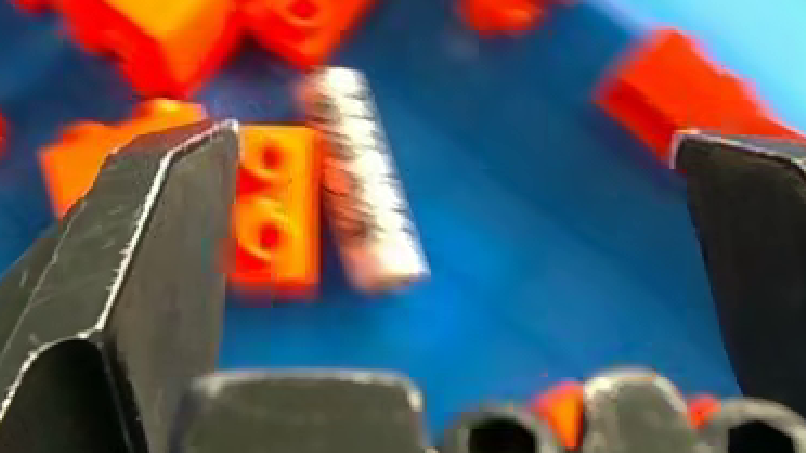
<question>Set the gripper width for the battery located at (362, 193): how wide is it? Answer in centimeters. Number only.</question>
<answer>1.6</answer>
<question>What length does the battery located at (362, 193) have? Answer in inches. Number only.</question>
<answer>1.9</answer>
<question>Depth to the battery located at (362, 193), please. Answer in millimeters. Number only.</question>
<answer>169</answer>
